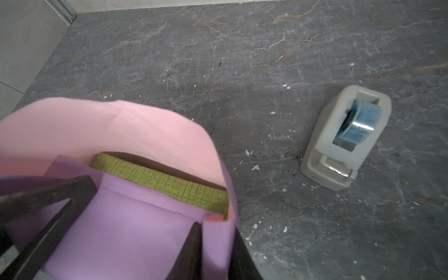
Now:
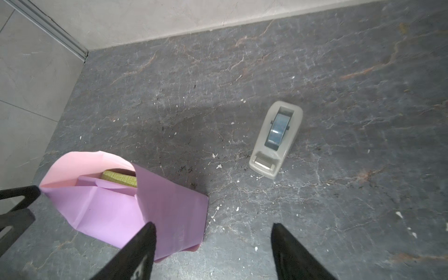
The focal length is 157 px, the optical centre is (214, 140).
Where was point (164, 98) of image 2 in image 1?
[177, 74]
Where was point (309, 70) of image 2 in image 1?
[372, 57]
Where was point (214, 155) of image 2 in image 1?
[248, 152]
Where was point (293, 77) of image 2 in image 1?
[352, 64]
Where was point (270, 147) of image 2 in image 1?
[340, 146]
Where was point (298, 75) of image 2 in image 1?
[358, 63]
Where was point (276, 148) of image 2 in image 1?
[350, 149]
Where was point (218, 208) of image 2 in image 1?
[256, 226]
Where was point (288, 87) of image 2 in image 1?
[346, 75]
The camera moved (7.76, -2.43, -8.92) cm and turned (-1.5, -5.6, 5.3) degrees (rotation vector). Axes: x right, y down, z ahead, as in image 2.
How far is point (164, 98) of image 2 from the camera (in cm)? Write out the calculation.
Match in image 1: (177, 74)
Lens distortion: small, but non-square pixels can throw off triangulation
Depth ≈ 41.7 cm
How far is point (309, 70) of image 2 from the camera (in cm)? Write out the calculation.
Match in image 1: (372, 57)
Lens distortion: small, but non-square pixels can throw off triangulation
Depth ≈ 31.6 cm
